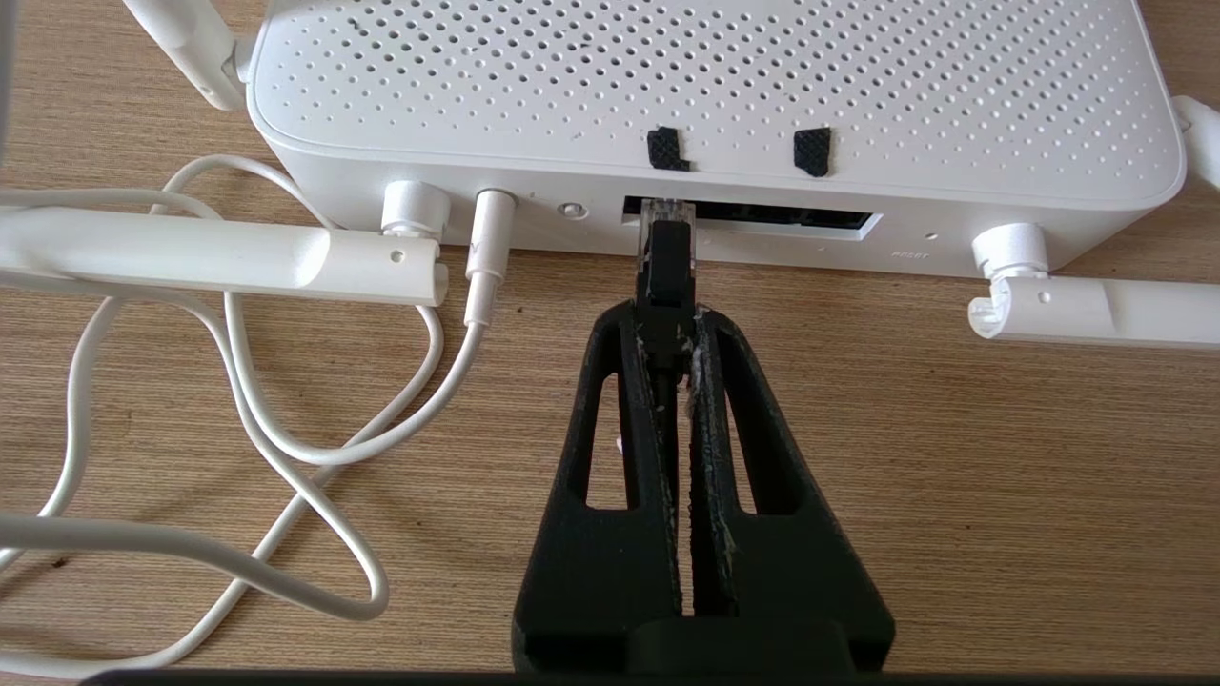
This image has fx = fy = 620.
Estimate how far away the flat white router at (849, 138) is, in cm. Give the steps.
Physical size ≈ 19.1 cm
Opposite edges: (265, 138), (1183, 138)
Size in the image = 1183 - 265 = 918 px
Distance from the camera = focal length · physical size / size in the image = 620 · 19.1 / 918 = 12.9 cm
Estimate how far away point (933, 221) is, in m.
0.134
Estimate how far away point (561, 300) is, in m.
0.149
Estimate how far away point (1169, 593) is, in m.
0.137
